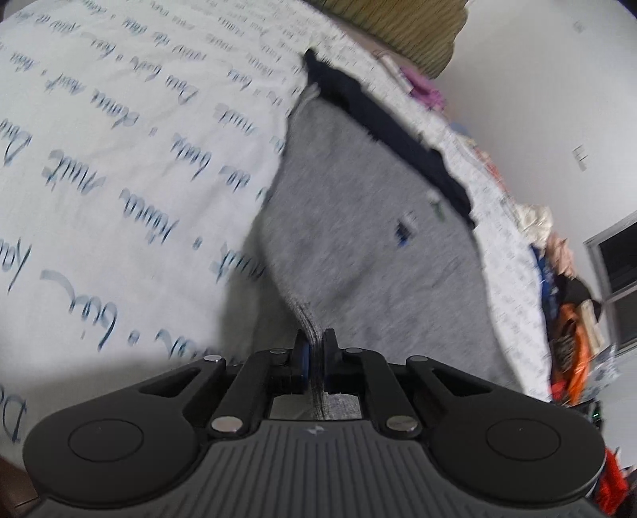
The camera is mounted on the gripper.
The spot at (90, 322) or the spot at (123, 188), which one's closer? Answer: the spot at (90, 322)
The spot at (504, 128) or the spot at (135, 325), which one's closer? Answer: the spot at (135, 325)
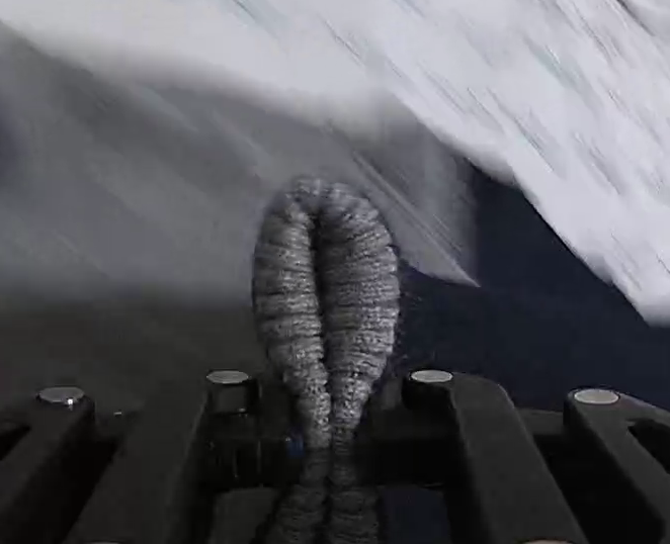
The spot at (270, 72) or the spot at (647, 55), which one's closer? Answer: the spot at (270, 72)
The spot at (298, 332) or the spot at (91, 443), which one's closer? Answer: the spot at (91, 443)
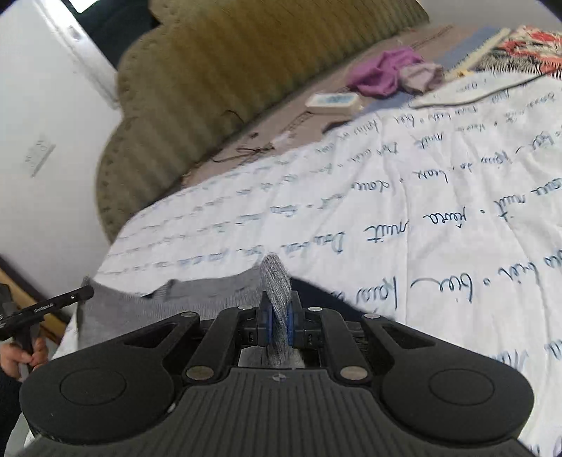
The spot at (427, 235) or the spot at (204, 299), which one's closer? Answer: the spot at (427, 235)
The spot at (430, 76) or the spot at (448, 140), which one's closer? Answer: the spot at (448, 140)
